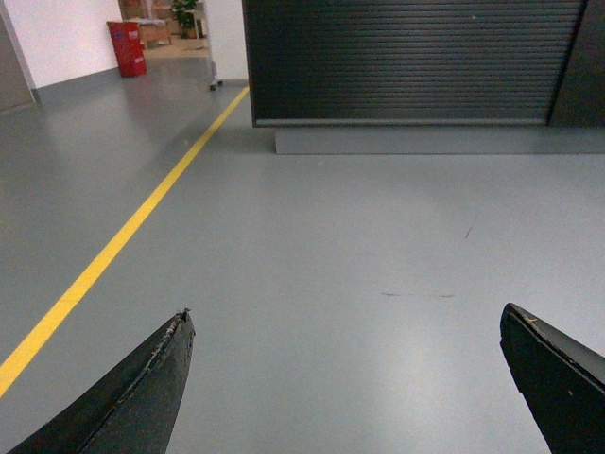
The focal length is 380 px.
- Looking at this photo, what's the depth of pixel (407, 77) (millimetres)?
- ~1639 mm
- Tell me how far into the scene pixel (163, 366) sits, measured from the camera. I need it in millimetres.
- ~82 mm
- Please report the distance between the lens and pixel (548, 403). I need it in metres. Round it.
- ~0.08 m
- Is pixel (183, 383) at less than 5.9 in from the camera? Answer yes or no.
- Yes
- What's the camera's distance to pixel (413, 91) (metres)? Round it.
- ~1.67 m
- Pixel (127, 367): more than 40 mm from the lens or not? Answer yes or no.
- Yes
